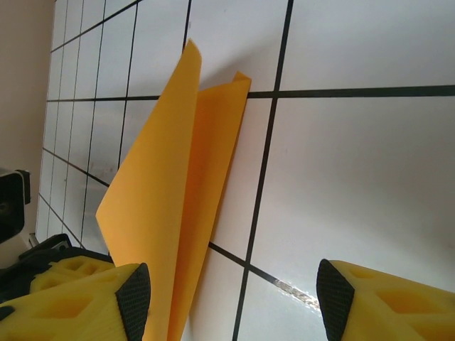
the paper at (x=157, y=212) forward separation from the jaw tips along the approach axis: 52 millimetres
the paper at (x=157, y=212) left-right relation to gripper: left
